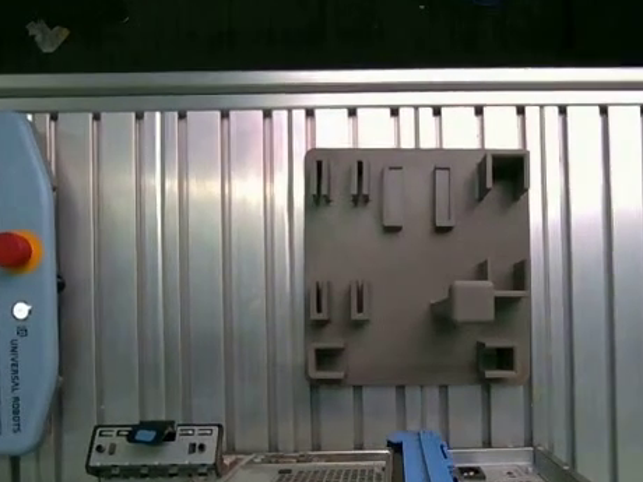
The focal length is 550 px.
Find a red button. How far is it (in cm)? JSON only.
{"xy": [10, 249], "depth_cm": 44.3}
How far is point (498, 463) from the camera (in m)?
0.502
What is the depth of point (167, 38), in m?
1.320
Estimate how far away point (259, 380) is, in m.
0.511
